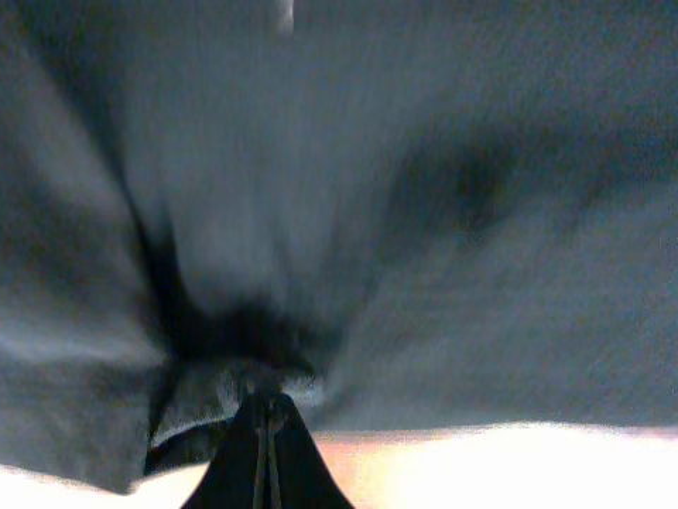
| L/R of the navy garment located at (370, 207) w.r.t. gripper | Right |
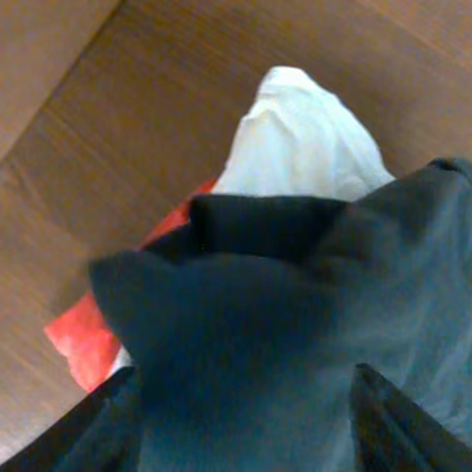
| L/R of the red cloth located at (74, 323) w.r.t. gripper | Left |
